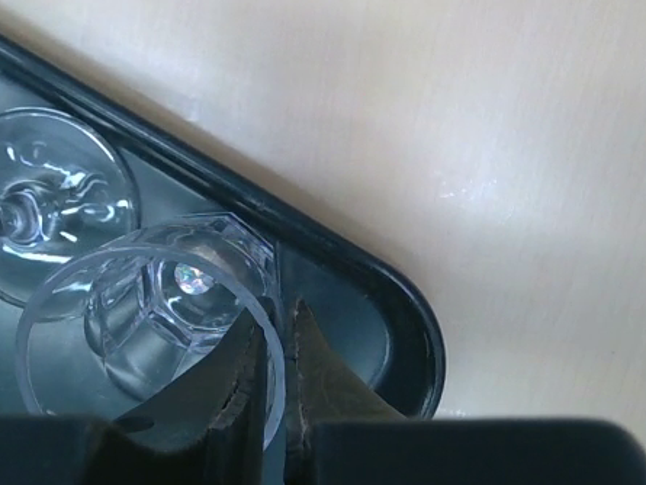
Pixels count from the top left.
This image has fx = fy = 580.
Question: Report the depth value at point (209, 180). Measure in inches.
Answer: 6.9

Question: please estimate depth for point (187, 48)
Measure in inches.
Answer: 7.5

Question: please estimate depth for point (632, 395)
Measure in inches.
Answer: 7.8

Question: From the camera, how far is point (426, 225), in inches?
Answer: 7.6

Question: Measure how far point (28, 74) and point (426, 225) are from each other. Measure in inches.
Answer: 5.4

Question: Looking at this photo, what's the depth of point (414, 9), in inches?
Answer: 7.2

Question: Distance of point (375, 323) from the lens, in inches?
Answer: 7.9

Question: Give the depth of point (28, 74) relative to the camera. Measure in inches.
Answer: 6.9

